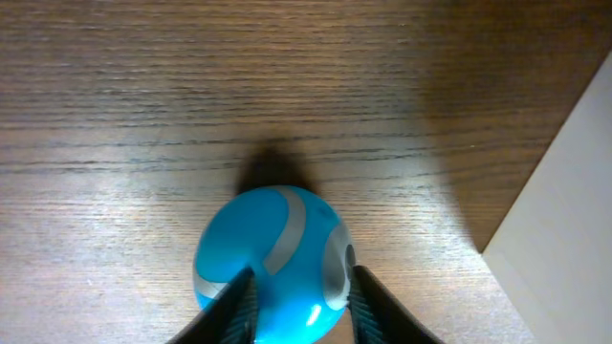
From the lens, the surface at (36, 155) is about 118 millimeters away.
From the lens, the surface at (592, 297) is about 104 millimeters away.
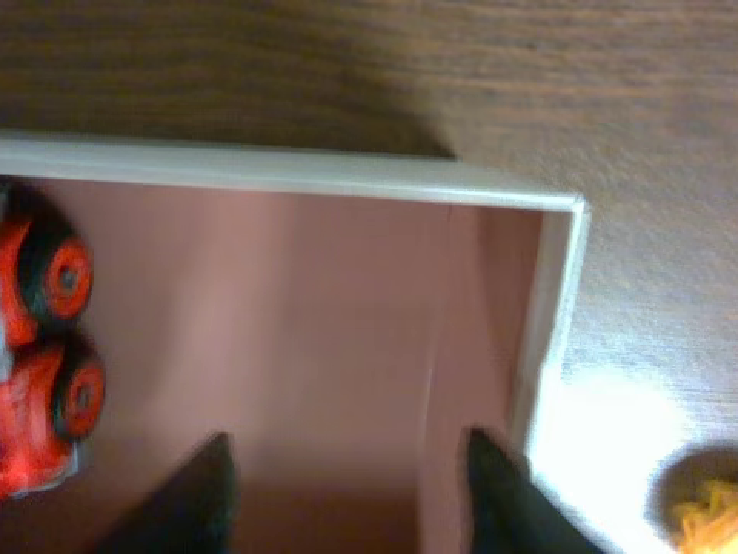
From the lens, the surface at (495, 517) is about 75 millimeters away.
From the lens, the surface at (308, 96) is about 157 millimeters away.
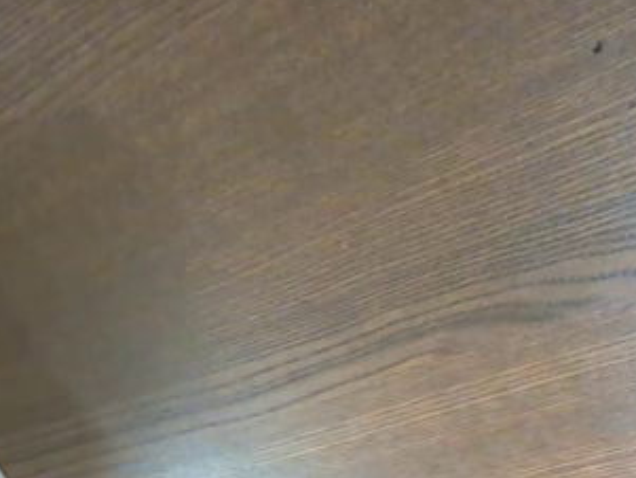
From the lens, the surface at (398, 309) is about 295 millimeters away.
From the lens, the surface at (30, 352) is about 356 millimeters away.
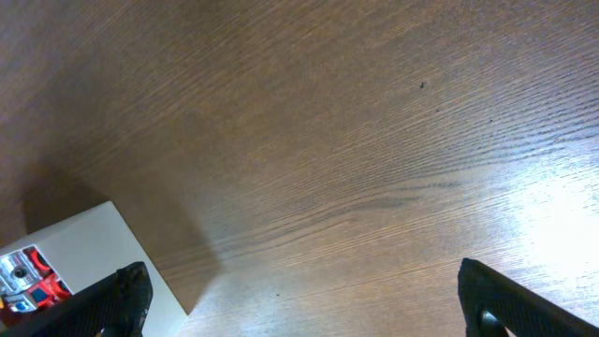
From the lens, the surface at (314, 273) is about 333 millimeters away.
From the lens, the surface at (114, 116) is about 324 millimeters away.
